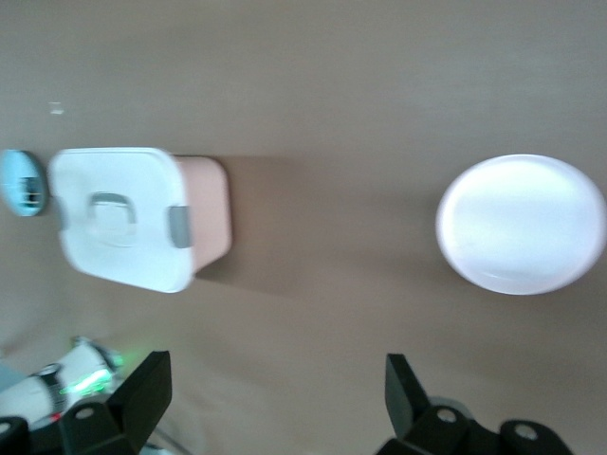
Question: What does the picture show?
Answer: A pink container with a white lid, a round white plate-like object and a small round blue object sit on a plain greyish-brown surface, with black gripper fingers and part of a robot with a green light at the bottom.

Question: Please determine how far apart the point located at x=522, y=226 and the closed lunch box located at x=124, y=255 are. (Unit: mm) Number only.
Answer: 620

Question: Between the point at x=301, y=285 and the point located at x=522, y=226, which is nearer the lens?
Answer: point located at x=522, y=226

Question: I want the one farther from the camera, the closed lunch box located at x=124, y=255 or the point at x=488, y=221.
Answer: closed lunch box located at x=124, y=255

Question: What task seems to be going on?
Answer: Probably robotic handling of tabletop objects.

